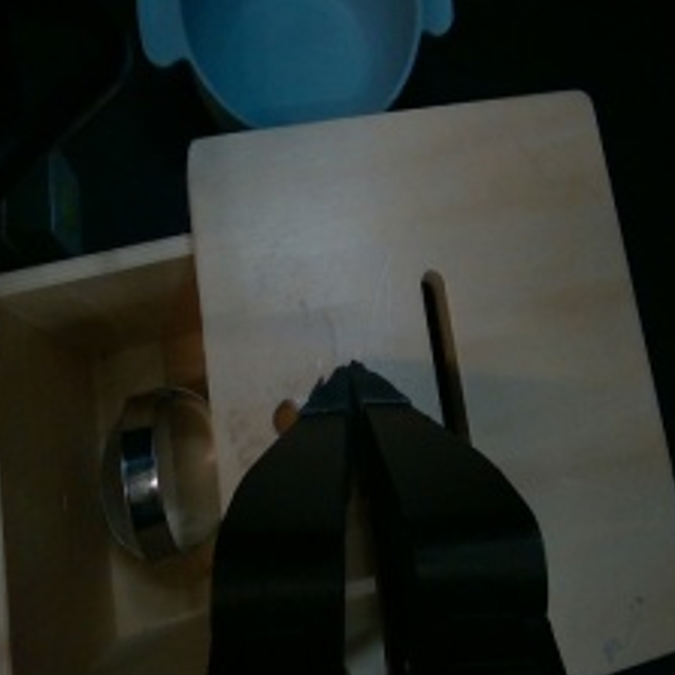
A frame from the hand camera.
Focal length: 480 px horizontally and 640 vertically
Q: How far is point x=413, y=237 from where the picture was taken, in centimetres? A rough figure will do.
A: roughly 15 cm
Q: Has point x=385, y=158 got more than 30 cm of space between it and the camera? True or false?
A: false
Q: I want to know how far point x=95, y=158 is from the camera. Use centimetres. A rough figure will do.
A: roughly 25 cm
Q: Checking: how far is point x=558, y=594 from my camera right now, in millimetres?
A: roughly 139 mm
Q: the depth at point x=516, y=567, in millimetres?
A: roughly 71 mm
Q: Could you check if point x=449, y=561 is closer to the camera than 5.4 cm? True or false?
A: false
